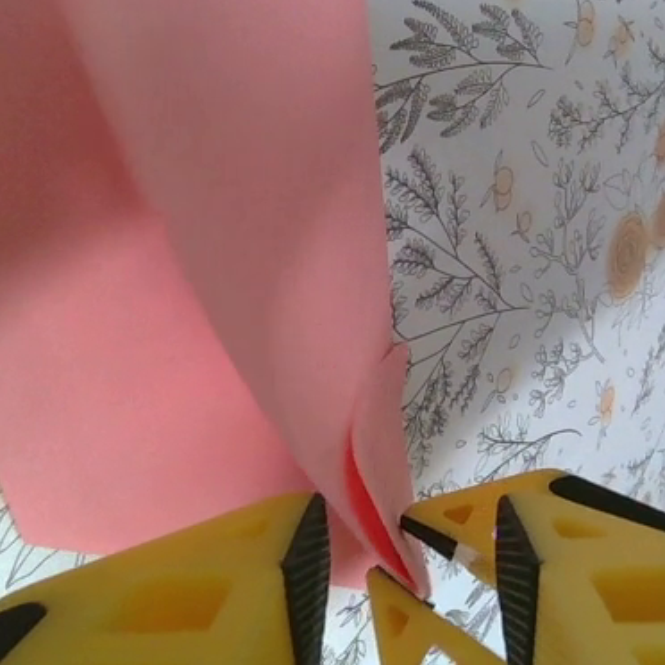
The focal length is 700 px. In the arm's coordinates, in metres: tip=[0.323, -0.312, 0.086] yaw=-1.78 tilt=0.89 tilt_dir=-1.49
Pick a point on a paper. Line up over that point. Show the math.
Paper: pixel (120, 142)
Where the gripper would land: (152, 398)
Error right in the picture ≈ -0.003 m
Error up in the picture ≈ 0.051 m
Picture right, in the arm's axes = (cos(yaw), sin(yaw)) = (cos(-1.78), sin(-1.78)) = (-0.208, -0.978)
Picture up, in the arm's axes = (-sin(yaw), cos(yaw)) = (0.978, -0.208)
Move = error right × picture right + error up × picture up = -0.003 × (-0.208, -0.978) + 0.051 × (0.978, -0.208) = (0.051, -0.008) m
New position = tip + move = (0.323, -0.312) + (0.051, -0.008) = (0.374, -0.320) m
Distance to move = √(0.051² + (-0.008)²) = 0.052 m
Lined up to begin with (within 0.02 m)? 0.052 ≥ 0.02, so no
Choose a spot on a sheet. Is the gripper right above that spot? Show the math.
Sheet: pixel (601, 16)
Where the gripper would land: (152, 398)
Error right in the picture ≈ 0.181 m
Error up in the picture ≈ 0.085 m
Picture right, in the arm's axes = (cos(yaw), sin(yaw)) = (cos(-1.78), sin(-1.78)) = (-0.208, -0.978)
Picture up, in the arm's axes = (-sin(yaw), cos(yaw)) = (0.978, -0.208)
Move = error right × picture right + error up × picture up = 0.181 × (-0.208, -0.978) + 0.085 × (0.978, -0.208) = (0.045, -0.195) m
New position = tip + move = (0.323, -0.312) + (0.045, -0.195) = (0.368, -0.507) m
Distance to move = √(0.045² + (-0.195)²) = 0.200 m
Lined up (within 0.02 m)? 0.200 ≥ 0.02, so no
